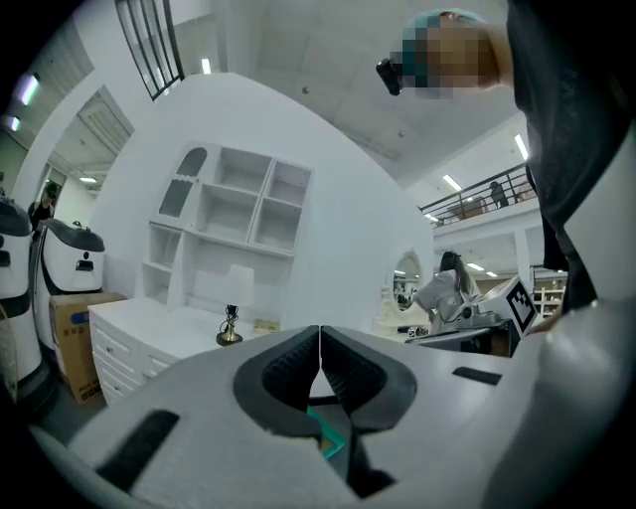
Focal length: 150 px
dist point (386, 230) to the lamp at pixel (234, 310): 139 centimetres
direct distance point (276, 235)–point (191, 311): 78 centimetres
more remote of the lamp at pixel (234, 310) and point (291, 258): point (291, 258)
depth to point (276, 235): 107 centimetres
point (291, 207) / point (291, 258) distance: 33 centimetres
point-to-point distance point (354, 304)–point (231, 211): 120 centimetres
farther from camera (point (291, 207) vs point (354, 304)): point (354, 304)
